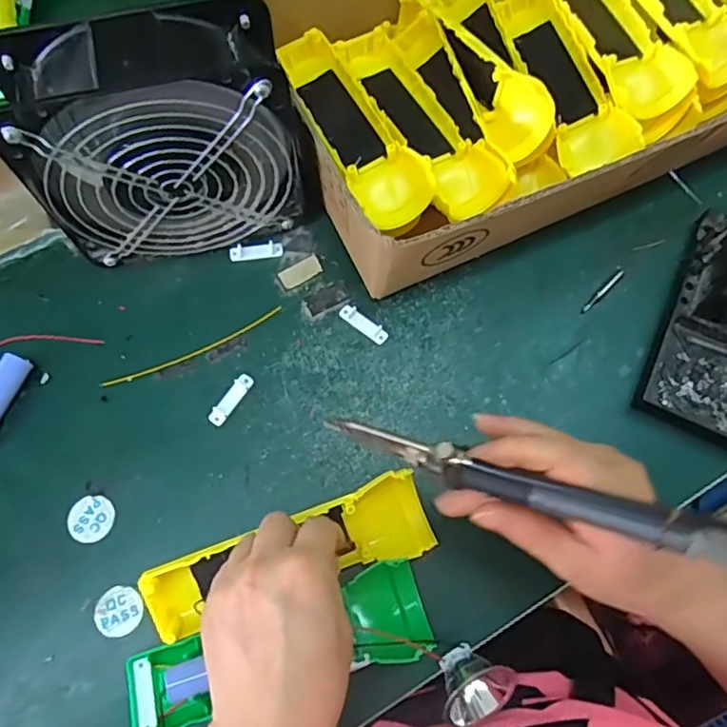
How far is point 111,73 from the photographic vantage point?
11.11 inches

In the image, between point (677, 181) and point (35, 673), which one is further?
point (677, 181)

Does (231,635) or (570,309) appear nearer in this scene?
(231,635)

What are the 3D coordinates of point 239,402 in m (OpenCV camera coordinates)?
(-0.081, 0.025, 0.382)

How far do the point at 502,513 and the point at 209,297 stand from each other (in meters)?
0.25

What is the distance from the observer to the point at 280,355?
39.5cm

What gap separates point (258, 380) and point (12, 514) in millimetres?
169

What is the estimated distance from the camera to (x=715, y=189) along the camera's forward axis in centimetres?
44.5

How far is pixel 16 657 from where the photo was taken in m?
0.33

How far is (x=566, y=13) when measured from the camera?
0.42 metres

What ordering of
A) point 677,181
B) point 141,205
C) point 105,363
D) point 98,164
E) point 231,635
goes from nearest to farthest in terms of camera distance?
point 231,635, point 98,164, point 141,205, point 105,363, point 677,181

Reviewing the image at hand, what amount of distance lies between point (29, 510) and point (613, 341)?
39.4 centimetres

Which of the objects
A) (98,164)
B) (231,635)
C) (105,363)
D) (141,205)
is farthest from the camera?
(105,363)

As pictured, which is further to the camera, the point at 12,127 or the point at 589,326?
the point at 589,326

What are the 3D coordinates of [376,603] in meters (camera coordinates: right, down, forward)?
(0.008, 0.140, 0.342)

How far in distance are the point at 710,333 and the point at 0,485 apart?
469 millimetres

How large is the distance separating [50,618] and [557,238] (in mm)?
416

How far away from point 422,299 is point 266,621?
0.24m

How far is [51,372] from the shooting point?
1.278 ft

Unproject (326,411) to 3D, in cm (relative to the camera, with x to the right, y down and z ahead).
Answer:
(-2.4, 3.1, 38.3)

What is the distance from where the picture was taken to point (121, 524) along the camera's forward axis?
0.36m

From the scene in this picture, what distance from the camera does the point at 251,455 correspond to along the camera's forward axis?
0.37 metres

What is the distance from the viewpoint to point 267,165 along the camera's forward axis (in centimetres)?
34.8
